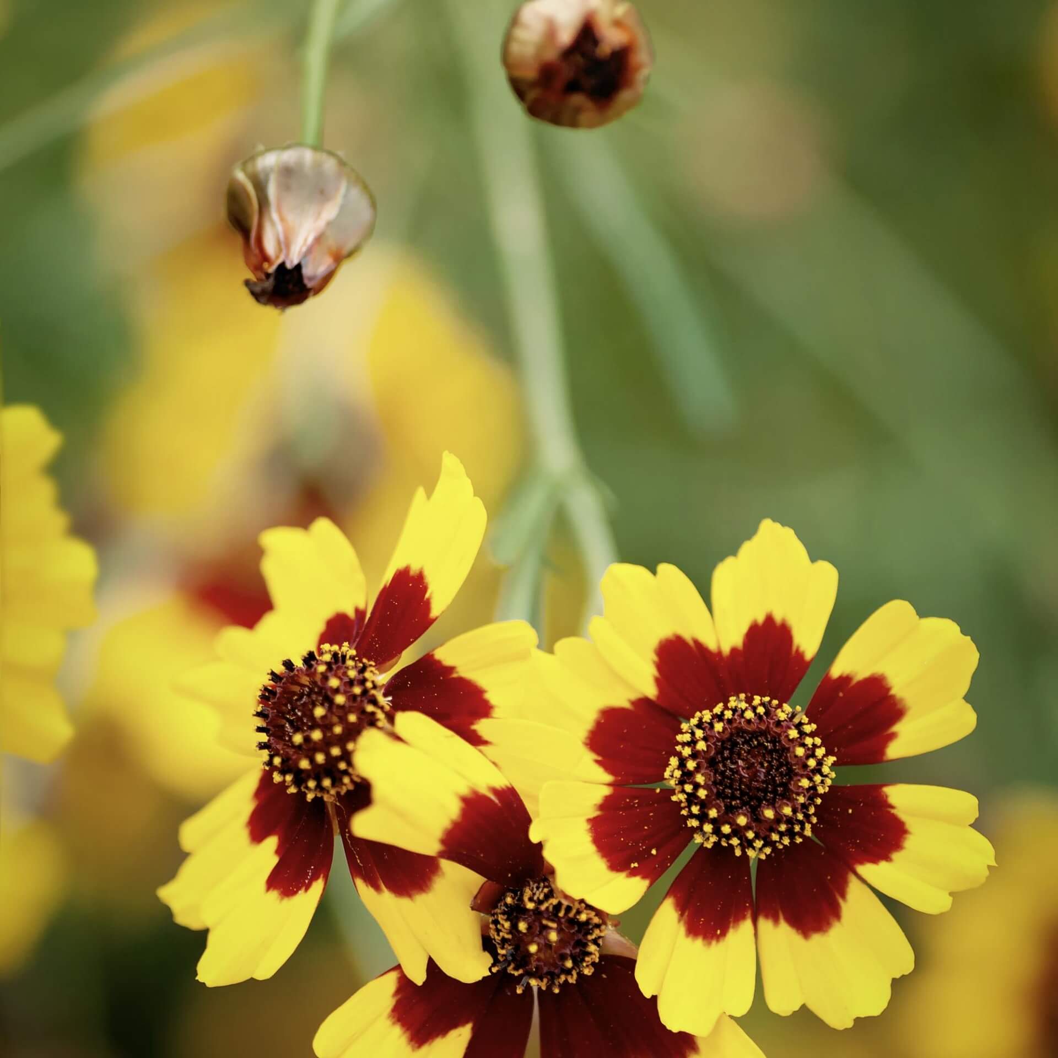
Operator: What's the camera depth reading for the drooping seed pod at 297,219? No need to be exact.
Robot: 10cm.
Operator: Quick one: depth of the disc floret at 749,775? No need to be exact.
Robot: 10cm.
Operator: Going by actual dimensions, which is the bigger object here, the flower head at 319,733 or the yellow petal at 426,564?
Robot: The flower head.
